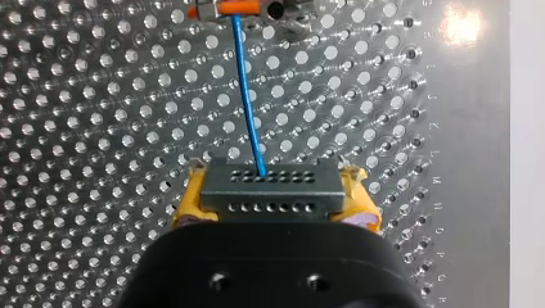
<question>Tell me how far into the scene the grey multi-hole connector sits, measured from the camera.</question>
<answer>12.0 cm.</answer>
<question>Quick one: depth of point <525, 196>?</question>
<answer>27.2 cm.</answer>
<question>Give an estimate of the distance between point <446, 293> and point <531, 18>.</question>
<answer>20.3 cm.</answer>
